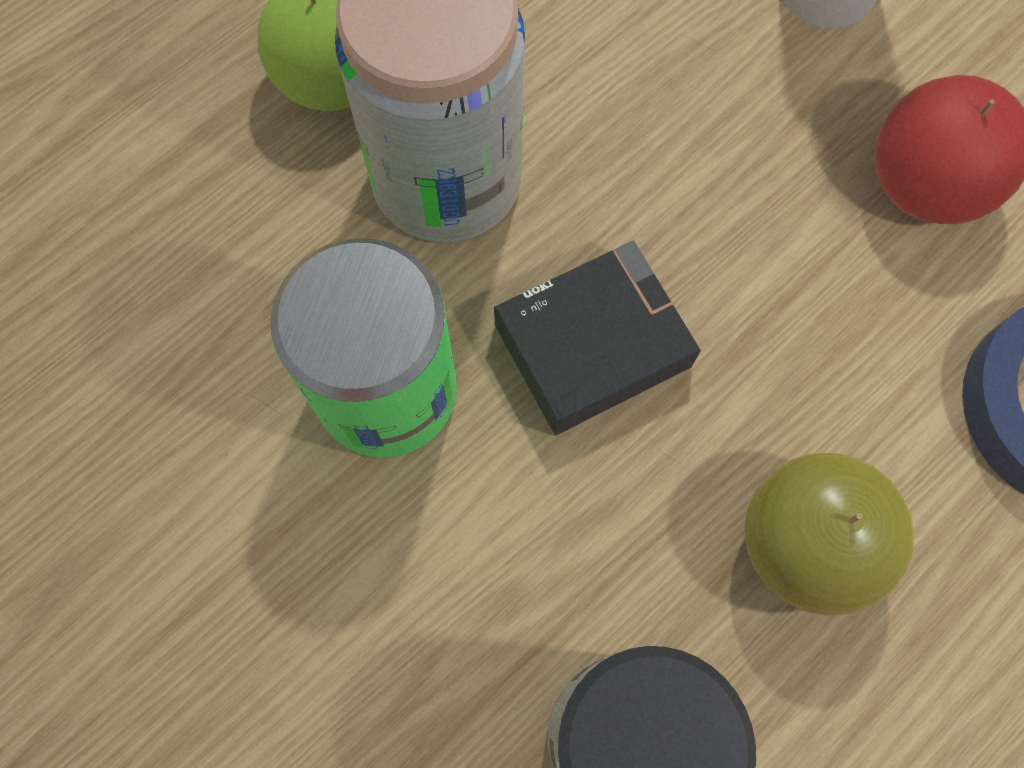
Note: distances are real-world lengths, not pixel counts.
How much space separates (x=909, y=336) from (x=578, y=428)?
0.609 ft

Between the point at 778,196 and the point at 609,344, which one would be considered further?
the point at 778,196

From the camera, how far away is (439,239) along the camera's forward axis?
54.1 centimetres

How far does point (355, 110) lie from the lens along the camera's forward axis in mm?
456

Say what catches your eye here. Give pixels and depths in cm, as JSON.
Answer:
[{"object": "jar", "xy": [437, 109], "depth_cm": 42.7}, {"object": "can", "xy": [367, 345], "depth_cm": 41.6}]

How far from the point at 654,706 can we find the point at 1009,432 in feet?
0.813

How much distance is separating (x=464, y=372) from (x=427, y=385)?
9.2cm

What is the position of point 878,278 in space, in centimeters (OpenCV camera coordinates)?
(20.0, -5.8, 54.5)

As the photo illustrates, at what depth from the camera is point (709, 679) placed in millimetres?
376

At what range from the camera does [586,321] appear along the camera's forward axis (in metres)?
0.507

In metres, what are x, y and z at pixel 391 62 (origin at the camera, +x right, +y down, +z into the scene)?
(-0.050, -0.133, 0.414)

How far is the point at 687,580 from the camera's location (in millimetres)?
496

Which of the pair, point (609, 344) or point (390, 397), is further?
point (609, 344)

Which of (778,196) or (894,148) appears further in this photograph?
(778,196)

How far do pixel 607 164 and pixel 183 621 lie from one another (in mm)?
332

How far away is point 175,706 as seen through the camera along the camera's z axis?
477 mm

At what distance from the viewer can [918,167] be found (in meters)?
0.506

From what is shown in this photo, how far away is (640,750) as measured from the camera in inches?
14.50
